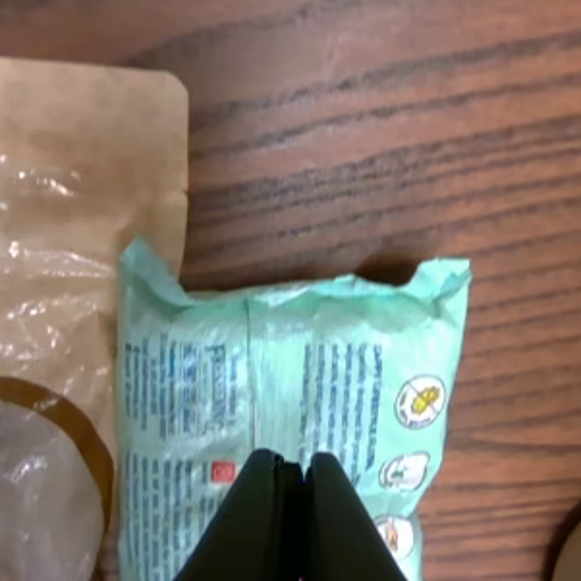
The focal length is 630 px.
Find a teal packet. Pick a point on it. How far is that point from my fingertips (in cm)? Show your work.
Where the fingertips would meet: at (286, 484), depth: about 9.5 cm
Teal packet: at (300, 367), depth: about 12.7 cm
Ahead = object depth - fingertip depth = 12.7 - 9.5 = 3.2 cm
Right of the fingertips: about 0.3 cm
Down from the fingertips: about -1.2 cm
Total distance = sqrt(ahead^2 + right^2 + down^2) = sqrt(3.2^2 + 0.3^2 + (-1.2)^2) = 3.4 cm
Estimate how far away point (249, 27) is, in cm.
14.9
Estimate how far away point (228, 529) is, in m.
0.068
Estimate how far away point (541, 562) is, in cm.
18.6
